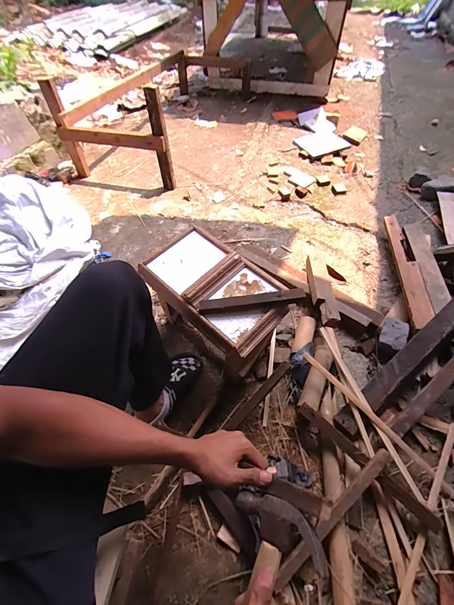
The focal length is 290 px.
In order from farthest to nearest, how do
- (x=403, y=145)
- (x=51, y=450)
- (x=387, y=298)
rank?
(x=403, y=145), (x=387, y=298), (x=51, y=450)

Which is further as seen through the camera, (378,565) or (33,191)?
(33,191)

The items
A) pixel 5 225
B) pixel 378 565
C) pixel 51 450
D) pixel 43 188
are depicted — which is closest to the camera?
pixel 51 450

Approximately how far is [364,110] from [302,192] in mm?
1225

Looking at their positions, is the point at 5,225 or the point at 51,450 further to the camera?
the point at 5,225

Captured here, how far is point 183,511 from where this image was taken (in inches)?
27.38

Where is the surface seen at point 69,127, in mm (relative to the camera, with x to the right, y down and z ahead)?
(-797, -884, 1428)

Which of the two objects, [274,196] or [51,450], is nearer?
[51,450]

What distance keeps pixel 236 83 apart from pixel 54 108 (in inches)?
59.09

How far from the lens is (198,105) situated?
225.3cm

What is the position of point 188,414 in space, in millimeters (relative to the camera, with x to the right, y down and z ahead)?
(-107, 313, 818)

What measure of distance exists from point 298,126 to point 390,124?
2.025 feet

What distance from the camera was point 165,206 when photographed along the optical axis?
1.426 m

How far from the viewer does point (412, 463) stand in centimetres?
73.1

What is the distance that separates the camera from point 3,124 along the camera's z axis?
135.7 cm

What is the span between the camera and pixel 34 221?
1.201 m

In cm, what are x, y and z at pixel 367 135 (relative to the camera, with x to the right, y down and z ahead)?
(90.5, -107.1, 182.7)

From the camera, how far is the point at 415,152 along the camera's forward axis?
1672mm

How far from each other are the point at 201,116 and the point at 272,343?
199.2 cm

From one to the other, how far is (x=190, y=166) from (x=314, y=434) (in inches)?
60.20

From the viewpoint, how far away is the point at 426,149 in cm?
169.9

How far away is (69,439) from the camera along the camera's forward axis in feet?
1.168

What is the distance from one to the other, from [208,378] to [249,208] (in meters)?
0.886
